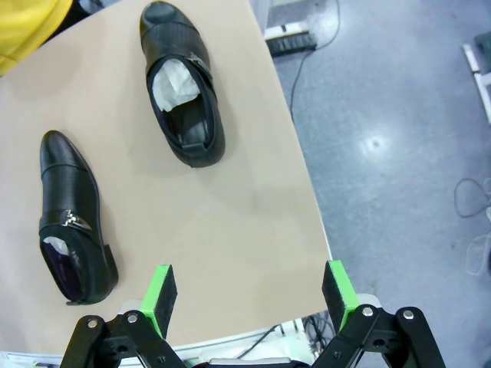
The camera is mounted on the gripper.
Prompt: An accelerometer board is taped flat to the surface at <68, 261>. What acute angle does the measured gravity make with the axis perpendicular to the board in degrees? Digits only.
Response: 19

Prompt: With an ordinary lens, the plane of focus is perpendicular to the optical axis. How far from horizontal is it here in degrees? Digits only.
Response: 3

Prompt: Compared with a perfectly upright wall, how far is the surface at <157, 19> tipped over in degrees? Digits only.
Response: 73

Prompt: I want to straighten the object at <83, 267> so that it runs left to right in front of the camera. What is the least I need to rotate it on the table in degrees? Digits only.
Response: 71

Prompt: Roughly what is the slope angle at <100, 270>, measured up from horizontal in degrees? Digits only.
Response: 83

